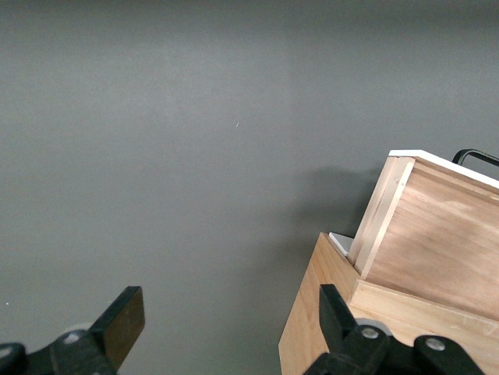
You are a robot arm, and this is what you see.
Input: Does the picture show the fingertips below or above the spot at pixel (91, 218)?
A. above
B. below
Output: B.
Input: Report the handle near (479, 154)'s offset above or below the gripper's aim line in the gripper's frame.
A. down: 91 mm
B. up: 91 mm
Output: B.
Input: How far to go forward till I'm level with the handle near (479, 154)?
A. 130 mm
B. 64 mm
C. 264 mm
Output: C.
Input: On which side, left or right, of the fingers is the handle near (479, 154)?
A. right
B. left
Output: A.
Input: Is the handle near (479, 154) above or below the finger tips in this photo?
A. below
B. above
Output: B.
